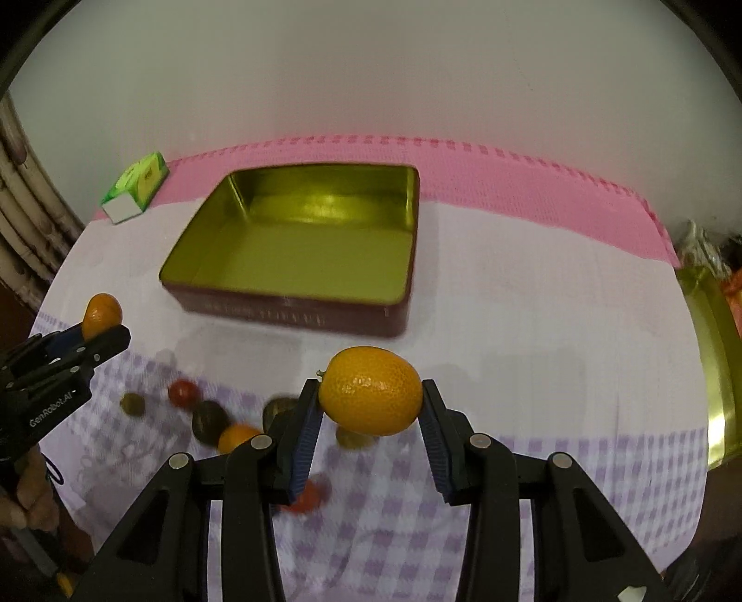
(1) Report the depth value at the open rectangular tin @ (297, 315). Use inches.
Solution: 8.6
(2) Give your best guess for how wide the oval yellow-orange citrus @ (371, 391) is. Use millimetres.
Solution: 39
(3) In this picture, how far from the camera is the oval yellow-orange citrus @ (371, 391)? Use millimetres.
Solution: 102
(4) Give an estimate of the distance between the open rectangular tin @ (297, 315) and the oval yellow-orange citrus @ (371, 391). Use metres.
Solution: 0.133
